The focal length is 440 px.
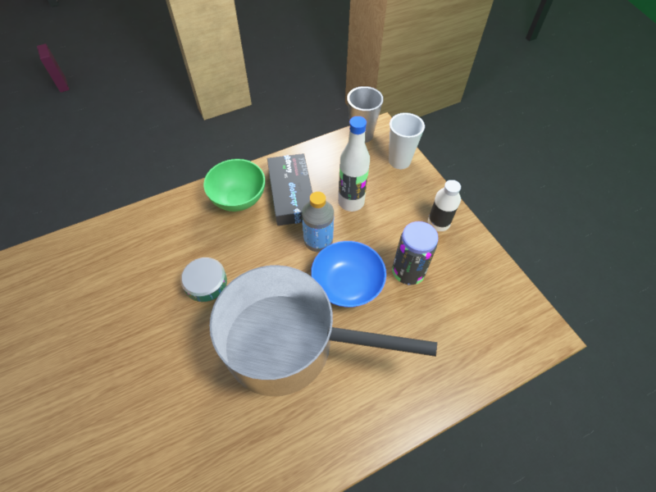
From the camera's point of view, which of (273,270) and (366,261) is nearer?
(273,270)

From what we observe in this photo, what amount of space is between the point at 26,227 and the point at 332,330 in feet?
5.73

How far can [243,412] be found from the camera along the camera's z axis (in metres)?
0.75

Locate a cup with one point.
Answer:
[366, 102]

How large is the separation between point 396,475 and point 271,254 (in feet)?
2.97

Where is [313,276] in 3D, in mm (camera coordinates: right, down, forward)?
(-28, 59, 848)

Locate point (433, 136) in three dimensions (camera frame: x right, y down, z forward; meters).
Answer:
(0.522, -0.542, 2.191)

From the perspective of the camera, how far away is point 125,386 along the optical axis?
77.4cm

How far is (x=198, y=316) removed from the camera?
847mm

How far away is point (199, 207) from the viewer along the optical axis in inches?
38.82

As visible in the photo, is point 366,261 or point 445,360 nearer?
point 445,360

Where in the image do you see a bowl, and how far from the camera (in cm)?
(349, 273), 89.5 cm

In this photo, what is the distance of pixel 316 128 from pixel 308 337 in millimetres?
1586

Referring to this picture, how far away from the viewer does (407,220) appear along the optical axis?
3.190 feet

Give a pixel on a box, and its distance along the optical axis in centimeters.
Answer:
(289,187), 97.0 centimeters

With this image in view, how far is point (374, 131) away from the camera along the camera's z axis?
3.567 feet

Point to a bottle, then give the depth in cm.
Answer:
[317,222], 84.0 cm

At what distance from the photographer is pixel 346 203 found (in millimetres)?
965

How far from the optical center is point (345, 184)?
0.92 metres

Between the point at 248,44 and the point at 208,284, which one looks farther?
the point at 248,44

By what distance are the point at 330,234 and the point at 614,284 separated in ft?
4.72
